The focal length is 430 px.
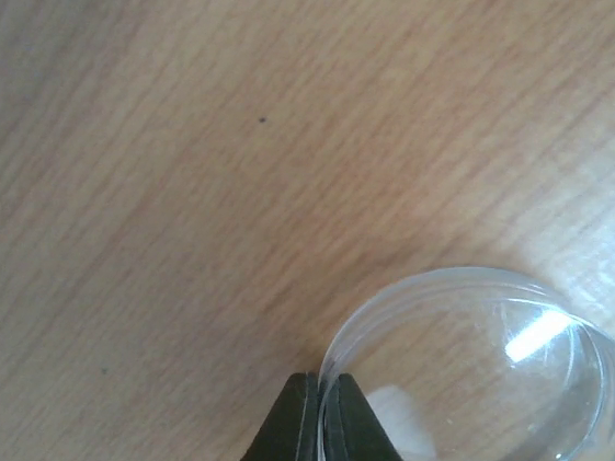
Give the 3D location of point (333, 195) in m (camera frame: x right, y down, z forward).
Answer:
(0.005, -0.007, 0.085)

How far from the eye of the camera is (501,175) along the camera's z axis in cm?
8.0

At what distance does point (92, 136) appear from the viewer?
3.43 inches

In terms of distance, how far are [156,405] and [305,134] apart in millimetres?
75

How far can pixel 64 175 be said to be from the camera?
0.296 ft

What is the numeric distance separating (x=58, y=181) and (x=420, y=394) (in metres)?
0.09

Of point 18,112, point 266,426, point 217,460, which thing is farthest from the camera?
point 217,460

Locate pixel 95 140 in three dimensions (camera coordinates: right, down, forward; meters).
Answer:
(-0.042, -0.018, 0.087)

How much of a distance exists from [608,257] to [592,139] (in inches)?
0.93

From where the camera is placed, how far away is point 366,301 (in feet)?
0.30

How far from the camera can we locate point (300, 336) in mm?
95

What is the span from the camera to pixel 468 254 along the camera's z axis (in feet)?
0.28

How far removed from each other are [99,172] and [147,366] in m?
0.05

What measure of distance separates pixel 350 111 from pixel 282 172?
17 millimetres

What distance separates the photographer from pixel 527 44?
0.240 feet

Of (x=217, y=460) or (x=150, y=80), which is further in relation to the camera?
(x=217, y=460)

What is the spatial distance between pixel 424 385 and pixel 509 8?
0.08 m

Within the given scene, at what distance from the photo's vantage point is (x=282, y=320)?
94 mm

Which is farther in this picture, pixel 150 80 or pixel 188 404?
pixel 188 404

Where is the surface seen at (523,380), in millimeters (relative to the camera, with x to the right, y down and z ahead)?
(47, 33, 90)

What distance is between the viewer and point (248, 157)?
3.33 inches

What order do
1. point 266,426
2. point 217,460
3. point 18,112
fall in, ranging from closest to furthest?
point 266,426, point 18,112, point 217,460

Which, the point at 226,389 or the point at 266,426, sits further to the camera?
the point at 226,389
